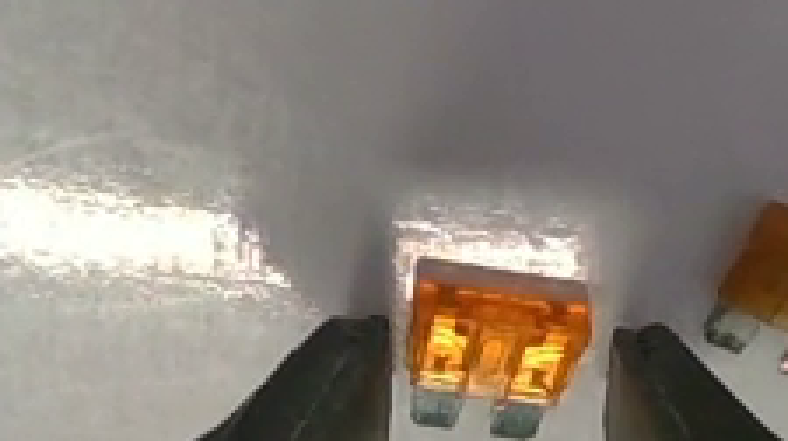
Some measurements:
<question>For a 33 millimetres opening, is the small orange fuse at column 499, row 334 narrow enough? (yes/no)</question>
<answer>Yes.</answer>
